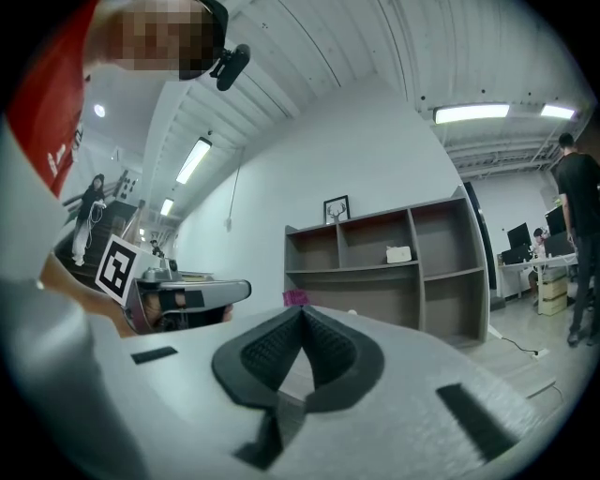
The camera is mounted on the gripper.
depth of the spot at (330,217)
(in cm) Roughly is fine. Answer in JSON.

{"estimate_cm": 79}

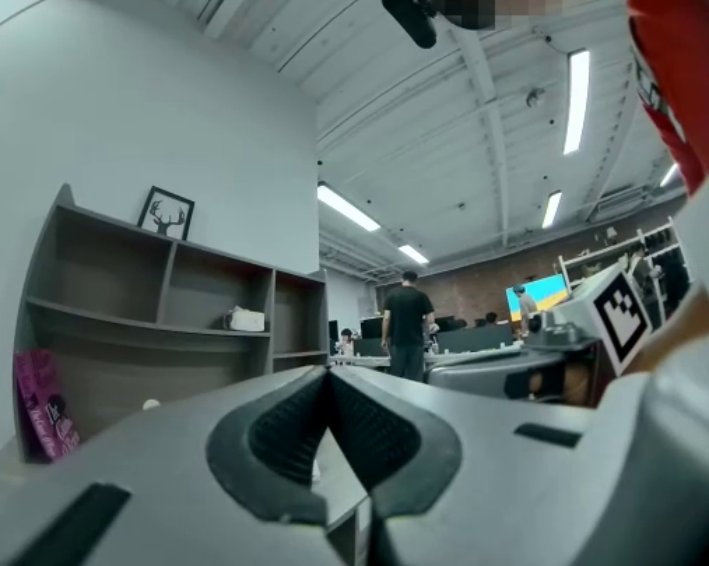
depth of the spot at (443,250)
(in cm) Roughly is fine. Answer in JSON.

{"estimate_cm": 439}

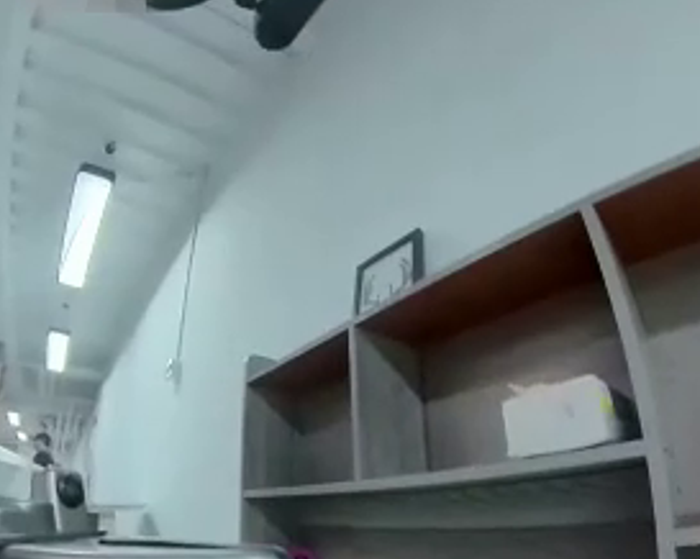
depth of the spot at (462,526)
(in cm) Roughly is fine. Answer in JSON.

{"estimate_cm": 40}

